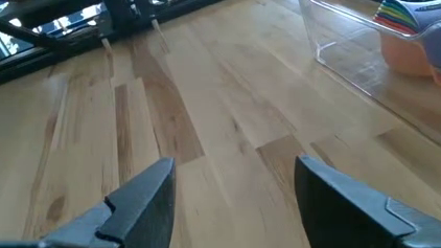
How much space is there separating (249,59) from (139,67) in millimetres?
188

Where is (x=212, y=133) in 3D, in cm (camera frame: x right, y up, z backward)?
(-0.8, -1.0, -35.4)

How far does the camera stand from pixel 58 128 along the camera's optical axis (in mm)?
452

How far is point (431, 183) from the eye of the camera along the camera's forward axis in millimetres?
243

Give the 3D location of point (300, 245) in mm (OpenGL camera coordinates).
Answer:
(53, -81, -232)

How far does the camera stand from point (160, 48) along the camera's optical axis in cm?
58.5

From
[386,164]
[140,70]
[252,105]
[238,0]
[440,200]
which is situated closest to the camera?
[440,200]

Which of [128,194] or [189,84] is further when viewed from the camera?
[189,84]

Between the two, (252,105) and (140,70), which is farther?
(140,70)

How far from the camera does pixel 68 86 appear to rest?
0.56 metres

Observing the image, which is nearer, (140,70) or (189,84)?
(189,84)

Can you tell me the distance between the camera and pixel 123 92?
484 mm

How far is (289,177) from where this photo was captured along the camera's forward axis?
11.04 inches

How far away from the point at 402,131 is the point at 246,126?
140mm

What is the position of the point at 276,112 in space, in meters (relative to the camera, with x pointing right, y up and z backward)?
(0.058, 0.012, -0.354)

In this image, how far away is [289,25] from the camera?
51.7cm

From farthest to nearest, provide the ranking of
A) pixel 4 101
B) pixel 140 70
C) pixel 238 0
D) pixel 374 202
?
pixel 238 0, pixel 4 101, pixel 140 70, pixel 374 202

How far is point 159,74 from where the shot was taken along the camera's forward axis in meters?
0.50

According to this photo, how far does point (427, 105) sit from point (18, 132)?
0.51 meters

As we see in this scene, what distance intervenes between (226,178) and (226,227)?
5.0 cm

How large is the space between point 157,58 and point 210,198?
333mm

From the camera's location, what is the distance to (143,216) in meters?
0.07
